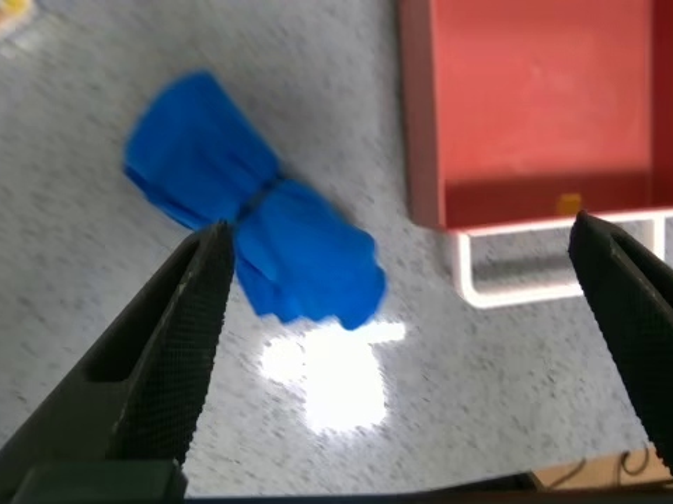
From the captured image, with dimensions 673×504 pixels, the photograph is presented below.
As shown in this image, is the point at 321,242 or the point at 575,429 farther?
the point at 575,429

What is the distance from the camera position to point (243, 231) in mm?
248

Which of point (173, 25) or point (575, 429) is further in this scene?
point (575, 429)

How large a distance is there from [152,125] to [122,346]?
0.187 meters

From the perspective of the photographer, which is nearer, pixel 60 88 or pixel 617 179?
pixel 60 88

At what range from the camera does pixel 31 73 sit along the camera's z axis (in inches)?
10.60

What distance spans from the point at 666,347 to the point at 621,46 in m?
0.324

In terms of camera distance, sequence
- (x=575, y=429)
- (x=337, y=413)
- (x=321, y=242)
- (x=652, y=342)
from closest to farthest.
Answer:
(x=652, y=342), (x=321, y=242), (x=337, y=413), (x=575, y=429)

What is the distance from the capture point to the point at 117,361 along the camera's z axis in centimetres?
8.1

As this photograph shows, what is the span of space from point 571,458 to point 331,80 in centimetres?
33.6

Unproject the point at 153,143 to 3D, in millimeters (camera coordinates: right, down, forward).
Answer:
(-95, -57, 242)

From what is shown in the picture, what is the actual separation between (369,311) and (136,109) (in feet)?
0.606

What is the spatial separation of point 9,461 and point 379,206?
25.8 centimetres

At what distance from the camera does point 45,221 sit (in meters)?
0.277

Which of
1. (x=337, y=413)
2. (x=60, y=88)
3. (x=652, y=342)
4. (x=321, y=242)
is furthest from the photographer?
(x=337, y=413)

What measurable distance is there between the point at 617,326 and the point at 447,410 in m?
0.252

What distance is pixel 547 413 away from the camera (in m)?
0.338

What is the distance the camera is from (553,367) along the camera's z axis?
335mm

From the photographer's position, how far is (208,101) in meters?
0.246

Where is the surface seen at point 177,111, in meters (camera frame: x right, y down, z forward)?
(-0.082, -0.073, 0.239)

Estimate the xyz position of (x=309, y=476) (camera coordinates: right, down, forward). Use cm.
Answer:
(-1.8, 15.5, 31.4)

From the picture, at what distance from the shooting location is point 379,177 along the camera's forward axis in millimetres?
303

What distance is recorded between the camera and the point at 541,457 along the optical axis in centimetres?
34.0
